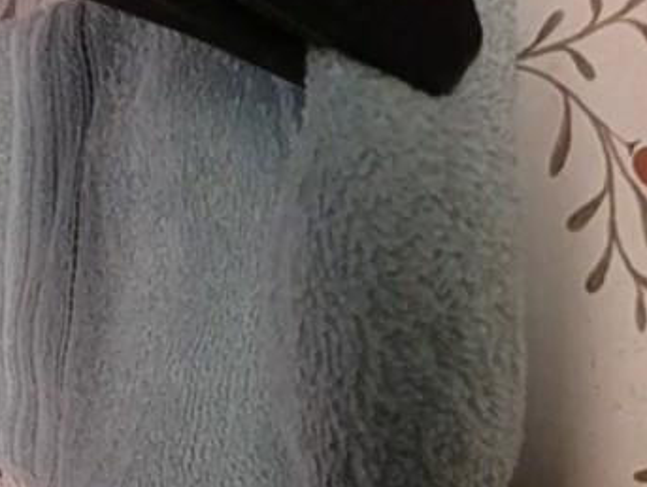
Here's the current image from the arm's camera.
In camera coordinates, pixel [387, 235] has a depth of 7.8 centimeters.
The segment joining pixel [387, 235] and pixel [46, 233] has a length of 12.9 centimeters.
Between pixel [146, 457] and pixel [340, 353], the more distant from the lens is pixel [146, 457].
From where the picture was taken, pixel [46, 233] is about 17.3 centimeters away.
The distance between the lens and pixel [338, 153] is 8.2 centimeters.
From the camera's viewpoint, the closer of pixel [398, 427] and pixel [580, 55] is pixel [398, 427].
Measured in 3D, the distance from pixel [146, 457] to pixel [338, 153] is 9.1 centimeters.
